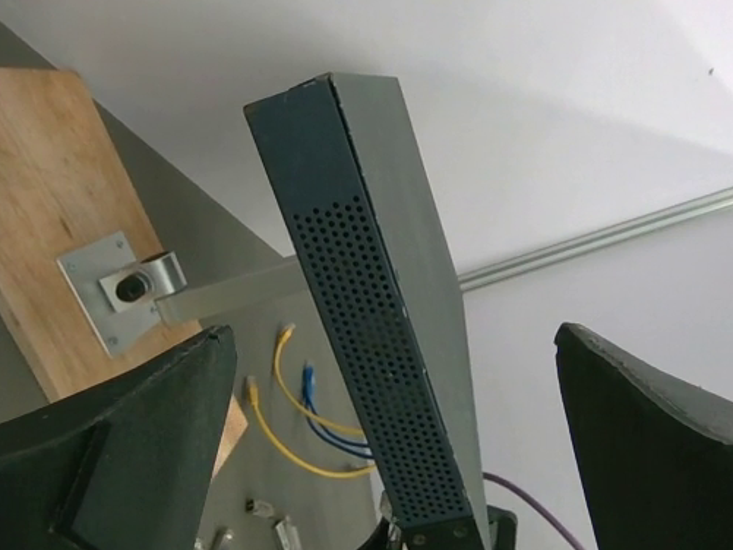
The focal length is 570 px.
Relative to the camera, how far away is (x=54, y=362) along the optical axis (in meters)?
0.463

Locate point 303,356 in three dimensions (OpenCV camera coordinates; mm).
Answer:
(-103, 133, 948)

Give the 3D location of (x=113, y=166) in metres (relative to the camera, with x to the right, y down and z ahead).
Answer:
(-0.268, -0.116, 0.611)

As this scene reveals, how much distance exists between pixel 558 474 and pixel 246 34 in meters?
0.854

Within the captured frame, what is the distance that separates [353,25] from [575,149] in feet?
1.434

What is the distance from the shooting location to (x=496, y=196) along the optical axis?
950 millimetres

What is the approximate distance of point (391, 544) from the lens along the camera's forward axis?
2.118ft

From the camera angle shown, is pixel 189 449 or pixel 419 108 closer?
pixel 189 449

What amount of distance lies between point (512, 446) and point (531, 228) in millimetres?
405

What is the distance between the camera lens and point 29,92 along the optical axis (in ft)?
1.734

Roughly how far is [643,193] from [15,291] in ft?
3.243

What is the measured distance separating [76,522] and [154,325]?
1.776 feet

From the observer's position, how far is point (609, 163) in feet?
3.008

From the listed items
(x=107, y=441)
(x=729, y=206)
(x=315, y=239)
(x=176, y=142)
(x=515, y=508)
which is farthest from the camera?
(x=729, y=206)

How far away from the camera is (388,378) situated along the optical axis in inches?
11.66

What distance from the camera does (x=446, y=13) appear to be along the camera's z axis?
609 mm

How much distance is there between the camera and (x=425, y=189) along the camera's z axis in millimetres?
581

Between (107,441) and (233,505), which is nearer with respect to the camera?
(107,441)

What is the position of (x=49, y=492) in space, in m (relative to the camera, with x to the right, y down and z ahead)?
(-0.040, 0.027, 0.074)

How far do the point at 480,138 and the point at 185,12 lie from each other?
0.425 m

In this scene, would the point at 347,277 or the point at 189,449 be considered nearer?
the point at 189,449

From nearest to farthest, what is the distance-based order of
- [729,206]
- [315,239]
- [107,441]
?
[107,441] < [315,239] < [729,206]

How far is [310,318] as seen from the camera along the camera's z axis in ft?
3.365
